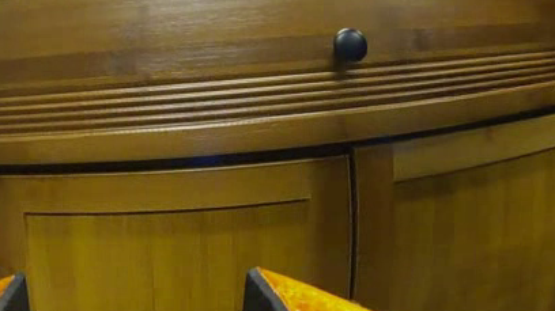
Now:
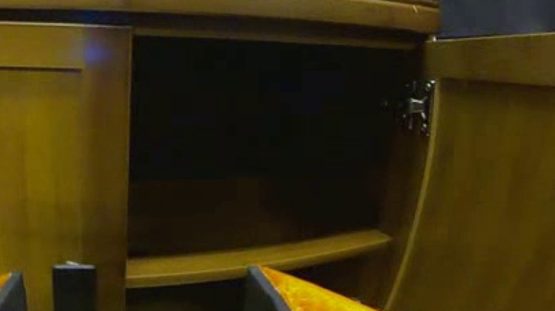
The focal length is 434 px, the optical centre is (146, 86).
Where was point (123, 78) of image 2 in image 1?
[344, 201]
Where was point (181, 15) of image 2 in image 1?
[386, 138]
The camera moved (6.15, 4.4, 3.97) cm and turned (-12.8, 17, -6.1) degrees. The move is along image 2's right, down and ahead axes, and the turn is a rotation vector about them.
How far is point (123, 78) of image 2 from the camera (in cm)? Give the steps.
Match in image 1: (344, 201)
Lens distortion: too large to triangulate
Depth by eye: about 29.3 cm
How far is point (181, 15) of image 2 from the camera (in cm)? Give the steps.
Match in image 1: (386, 138)
Lens distortion: too large to triangulate
Depth by eye: about 29.6 cm
